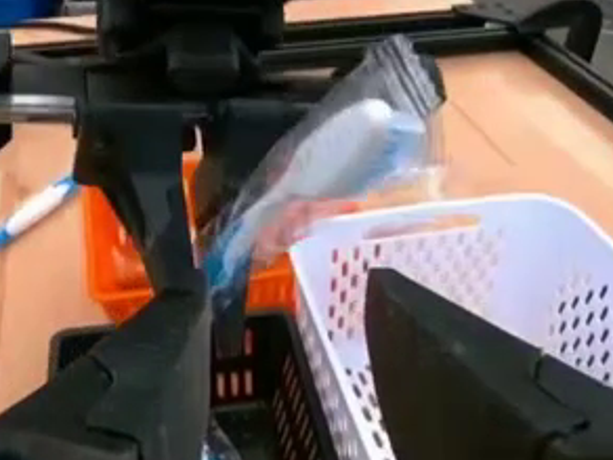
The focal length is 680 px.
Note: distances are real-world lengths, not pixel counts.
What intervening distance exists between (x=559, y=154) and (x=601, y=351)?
0.827 feet

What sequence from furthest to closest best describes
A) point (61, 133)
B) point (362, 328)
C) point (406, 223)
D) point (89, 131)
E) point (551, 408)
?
1. point (61, 133)
2. point (362, 328)
3. point (406, 223)
4. point (89, 131)
5. point (551, 408)

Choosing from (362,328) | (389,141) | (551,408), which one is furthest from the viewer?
(362,328)

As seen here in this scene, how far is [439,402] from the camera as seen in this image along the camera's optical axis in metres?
0.081

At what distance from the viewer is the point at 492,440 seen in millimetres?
70

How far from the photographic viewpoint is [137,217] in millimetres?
210

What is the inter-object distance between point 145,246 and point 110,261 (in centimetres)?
17.5

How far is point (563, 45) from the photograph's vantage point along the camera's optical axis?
0.687 metres

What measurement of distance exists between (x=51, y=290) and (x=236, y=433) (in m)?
0.149

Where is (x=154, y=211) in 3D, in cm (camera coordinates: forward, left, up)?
(20.5, 4.7, 0.6)

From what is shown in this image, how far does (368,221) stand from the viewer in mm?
335

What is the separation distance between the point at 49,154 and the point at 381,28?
1.203 ft

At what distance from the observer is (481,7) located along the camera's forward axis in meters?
0.741

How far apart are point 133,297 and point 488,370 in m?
0.266

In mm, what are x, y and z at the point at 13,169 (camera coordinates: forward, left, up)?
(492, 224, 46)

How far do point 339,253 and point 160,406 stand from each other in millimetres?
274

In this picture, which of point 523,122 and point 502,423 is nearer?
point 502,423

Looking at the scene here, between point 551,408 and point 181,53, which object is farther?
point 181,53

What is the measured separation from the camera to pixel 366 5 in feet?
2.520

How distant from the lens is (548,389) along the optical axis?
0.070m

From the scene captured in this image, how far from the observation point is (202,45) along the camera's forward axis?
206 mm

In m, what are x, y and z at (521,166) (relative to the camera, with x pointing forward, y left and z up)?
(0.534, -0.160, 0.049)

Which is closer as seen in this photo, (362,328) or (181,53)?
(181,53)
